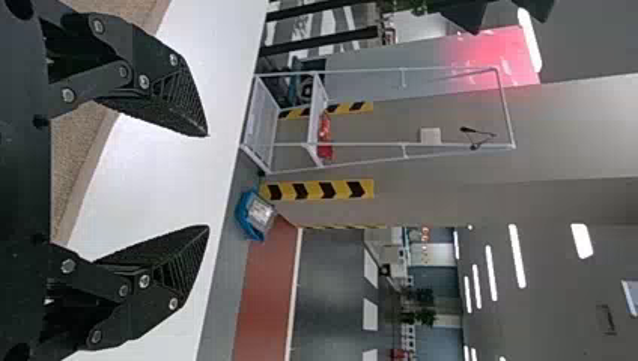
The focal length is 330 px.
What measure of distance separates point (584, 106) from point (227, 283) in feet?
7.652

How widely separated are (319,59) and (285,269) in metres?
1.786

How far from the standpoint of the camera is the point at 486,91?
83.44 inches

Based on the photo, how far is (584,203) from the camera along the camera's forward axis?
1.992m

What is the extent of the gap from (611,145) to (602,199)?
35.7cm

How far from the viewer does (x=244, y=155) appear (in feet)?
6.937

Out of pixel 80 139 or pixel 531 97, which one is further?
pixel 531 97

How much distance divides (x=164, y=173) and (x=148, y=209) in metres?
0.047

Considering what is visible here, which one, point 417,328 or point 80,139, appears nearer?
point 80,139

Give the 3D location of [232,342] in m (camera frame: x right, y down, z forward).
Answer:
(-0.542, 0.968, 1.927)

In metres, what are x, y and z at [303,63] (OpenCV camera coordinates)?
(-0.176, -0.981, 2.777)

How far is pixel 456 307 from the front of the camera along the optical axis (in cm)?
1311.0

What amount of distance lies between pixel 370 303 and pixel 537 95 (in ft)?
18.791

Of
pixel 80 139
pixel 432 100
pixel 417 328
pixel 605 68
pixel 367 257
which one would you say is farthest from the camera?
pixel 417 328

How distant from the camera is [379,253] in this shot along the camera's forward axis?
8.086 metres

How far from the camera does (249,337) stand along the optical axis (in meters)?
2.128

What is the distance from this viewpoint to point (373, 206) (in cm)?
227.7

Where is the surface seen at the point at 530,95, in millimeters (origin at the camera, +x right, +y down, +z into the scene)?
(1283, -520, 2013)

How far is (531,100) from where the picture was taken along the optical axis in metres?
1.996

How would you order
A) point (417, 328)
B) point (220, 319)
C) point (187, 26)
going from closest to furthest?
point (187, 26), point (220, 319), point (417, 328)

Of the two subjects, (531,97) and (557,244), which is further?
(557,244)

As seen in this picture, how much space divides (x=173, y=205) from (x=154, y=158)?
0.058m

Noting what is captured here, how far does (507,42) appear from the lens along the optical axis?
229.7 centimetres
